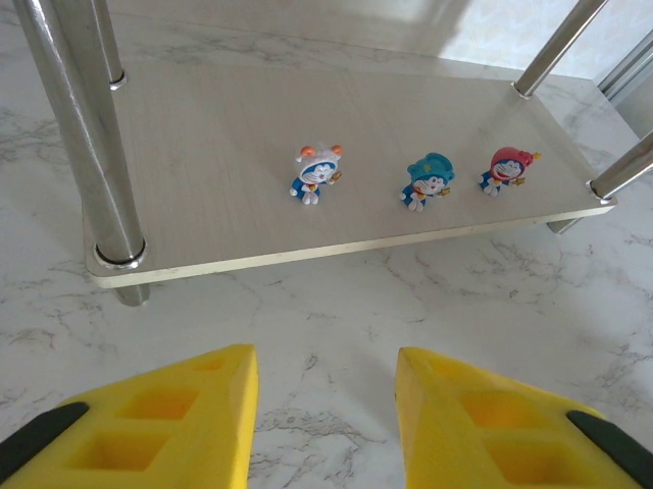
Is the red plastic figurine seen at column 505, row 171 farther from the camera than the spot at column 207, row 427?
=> yes
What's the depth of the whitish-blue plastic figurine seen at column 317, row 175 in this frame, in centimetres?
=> approximately 27.8 centimetres
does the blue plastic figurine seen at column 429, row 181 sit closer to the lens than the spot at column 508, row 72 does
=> yes
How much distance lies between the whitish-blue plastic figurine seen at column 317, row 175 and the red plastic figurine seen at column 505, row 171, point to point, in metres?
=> approximately 0.176 metres
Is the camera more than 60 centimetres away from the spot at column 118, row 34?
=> no
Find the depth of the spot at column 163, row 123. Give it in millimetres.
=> approximately 305 millimetres
